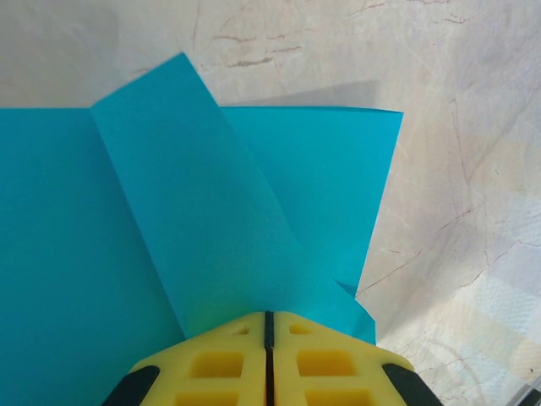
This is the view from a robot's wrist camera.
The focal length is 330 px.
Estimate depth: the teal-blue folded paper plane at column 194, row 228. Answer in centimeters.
6.9 cm
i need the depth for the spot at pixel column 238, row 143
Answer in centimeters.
6.9 cm
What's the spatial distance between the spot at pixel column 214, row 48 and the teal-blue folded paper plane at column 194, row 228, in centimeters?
3.5 cm
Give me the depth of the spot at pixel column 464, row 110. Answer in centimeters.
11.8 cm
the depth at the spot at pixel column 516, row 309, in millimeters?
248 mm
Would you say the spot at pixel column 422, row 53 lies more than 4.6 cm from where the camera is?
Yes
